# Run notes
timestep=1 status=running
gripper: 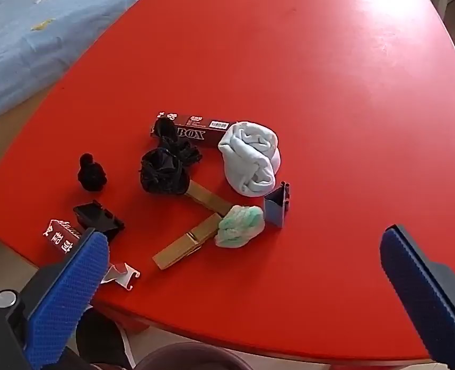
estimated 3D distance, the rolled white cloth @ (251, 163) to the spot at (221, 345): 0.134 m
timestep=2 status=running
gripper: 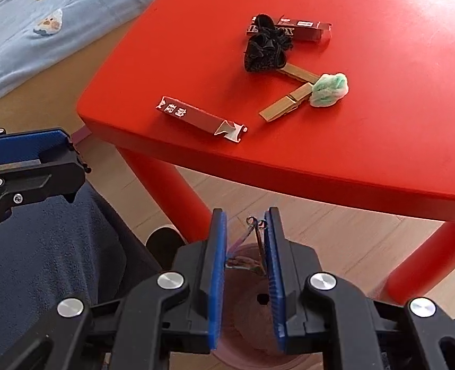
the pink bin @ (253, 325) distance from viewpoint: 0.625 m
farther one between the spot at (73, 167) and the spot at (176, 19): the spot at (176, 19)
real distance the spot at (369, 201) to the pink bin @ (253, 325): 0.468 m
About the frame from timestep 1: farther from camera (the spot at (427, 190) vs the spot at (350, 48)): the spot at (350, 48)
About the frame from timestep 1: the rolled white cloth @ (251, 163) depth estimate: 0.235 m
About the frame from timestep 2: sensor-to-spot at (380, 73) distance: 0.280 m
